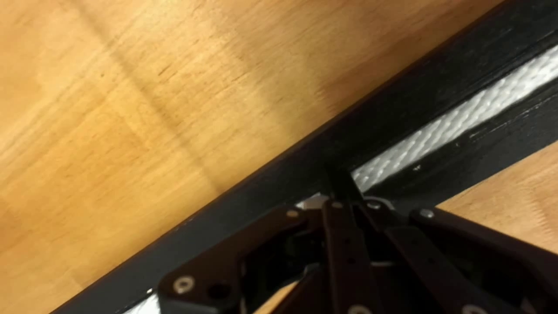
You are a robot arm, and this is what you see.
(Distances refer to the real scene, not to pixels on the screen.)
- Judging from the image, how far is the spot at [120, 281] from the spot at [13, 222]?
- The distance is about 0.154 metres.
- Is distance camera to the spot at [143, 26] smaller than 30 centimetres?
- Yes.
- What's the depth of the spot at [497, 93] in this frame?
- Looks like 0.146 metres.
